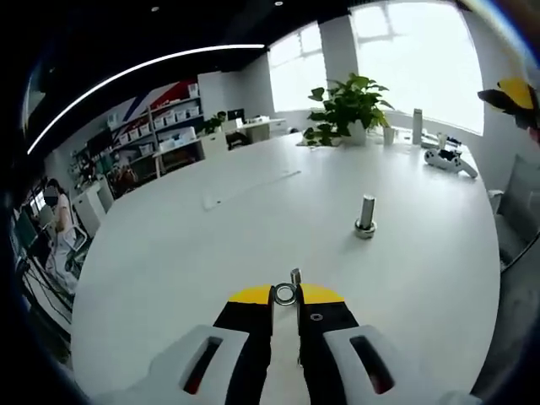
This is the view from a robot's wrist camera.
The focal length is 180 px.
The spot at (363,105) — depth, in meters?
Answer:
0.628 m
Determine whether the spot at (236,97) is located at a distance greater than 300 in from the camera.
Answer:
no
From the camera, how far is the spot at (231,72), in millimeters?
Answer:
4254 mm
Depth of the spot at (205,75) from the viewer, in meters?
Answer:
3.825 m
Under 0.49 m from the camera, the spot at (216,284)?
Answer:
yes
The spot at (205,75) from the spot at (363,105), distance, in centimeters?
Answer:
532.4 cm
